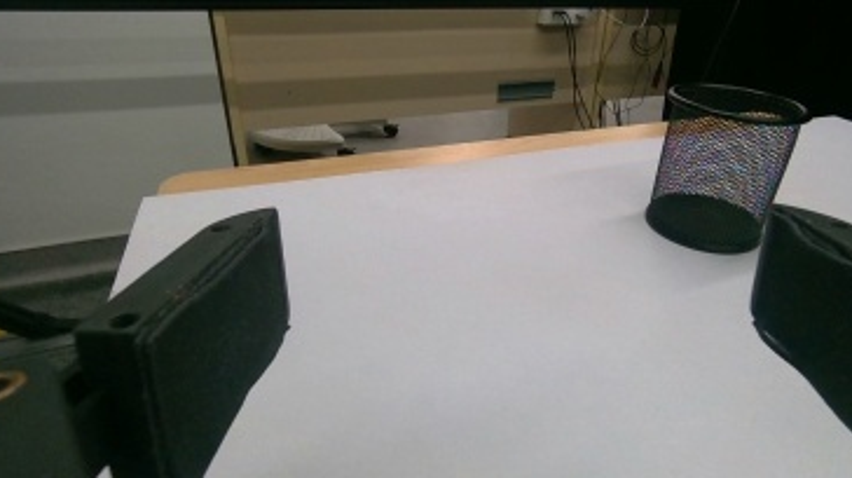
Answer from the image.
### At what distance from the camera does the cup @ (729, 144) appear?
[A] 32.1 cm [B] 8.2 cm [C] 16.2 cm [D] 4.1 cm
[A] 32.1 cm

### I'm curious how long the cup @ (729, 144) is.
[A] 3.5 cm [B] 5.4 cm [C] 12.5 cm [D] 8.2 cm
[C] 12.5 cm

